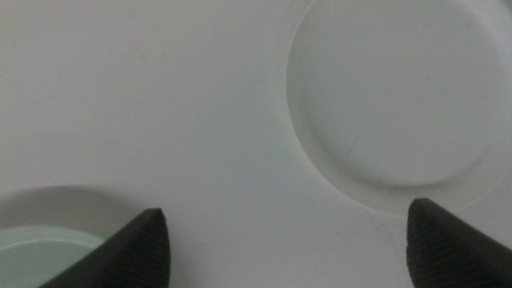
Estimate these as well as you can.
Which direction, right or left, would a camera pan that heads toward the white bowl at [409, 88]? right
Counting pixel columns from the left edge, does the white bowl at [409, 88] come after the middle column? yes
